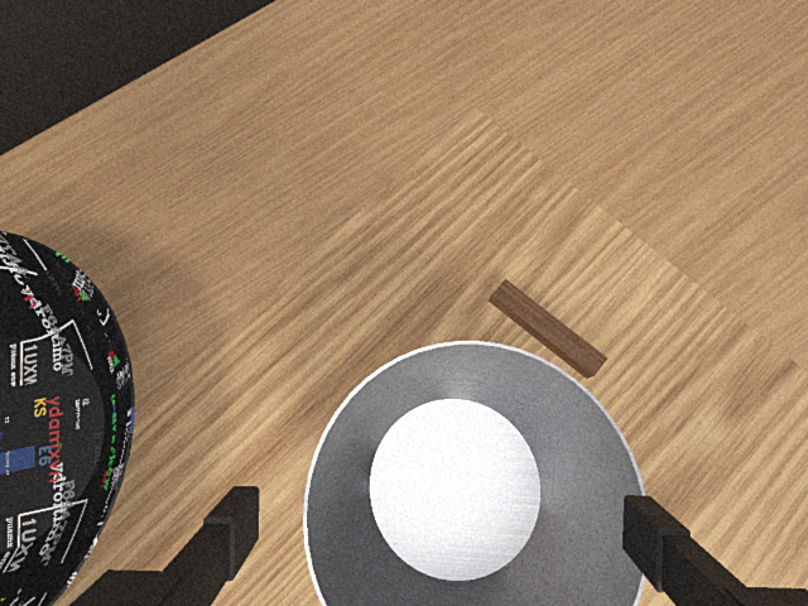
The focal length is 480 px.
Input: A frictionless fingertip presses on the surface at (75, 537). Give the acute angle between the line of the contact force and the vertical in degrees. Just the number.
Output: 47
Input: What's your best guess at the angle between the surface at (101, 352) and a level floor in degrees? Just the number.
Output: 46
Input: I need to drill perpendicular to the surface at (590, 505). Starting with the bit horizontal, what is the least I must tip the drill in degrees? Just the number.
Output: 7
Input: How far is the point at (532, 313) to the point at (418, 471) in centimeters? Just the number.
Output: 10.5
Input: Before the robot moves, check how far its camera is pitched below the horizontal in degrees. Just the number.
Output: 74
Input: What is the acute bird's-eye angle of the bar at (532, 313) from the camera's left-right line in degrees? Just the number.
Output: 41
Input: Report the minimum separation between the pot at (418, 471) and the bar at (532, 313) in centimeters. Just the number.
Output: 4.0
